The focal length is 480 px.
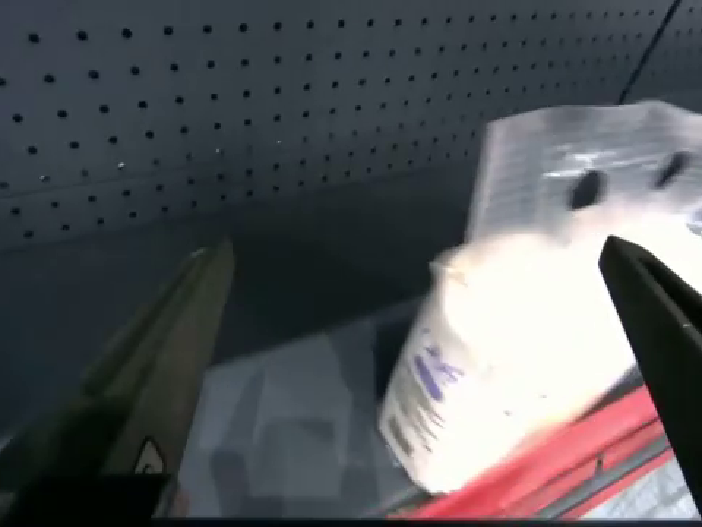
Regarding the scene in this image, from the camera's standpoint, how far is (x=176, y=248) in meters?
0.419

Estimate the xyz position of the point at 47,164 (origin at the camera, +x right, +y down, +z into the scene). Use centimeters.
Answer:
(-22.4, -7.3, 37.1)

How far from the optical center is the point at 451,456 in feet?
0.804

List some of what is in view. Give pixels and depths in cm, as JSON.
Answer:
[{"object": "dark shelf", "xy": [282, 410], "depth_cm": 32.2}]

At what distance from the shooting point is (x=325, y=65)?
40.3 cm

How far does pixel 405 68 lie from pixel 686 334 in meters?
0.396

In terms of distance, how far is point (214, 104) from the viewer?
38.8 centimetres

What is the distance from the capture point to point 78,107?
35.2 cm

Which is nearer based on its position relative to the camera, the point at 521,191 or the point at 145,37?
the point at 521,191

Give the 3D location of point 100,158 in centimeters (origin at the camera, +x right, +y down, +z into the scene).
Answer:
(-19.2, -8.0, 38.3)

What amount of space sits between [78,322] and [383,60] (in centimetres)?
32.1

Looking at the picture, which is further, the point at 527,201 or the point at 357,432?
the point at 357,432

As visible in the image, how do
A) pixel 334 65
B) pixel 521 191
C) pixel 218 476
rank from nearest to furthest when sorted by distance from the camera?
pixel 521 191 → pixel 218 476 → pixel 334 65

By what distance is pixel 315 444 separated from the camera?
30.7cm

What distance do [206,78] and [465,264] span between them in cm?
27.6

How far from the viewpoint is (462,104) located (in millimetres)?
488

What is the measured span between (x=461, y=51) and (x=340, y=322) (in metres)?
0.276

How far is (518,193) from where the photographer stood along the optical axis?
0.173 metres
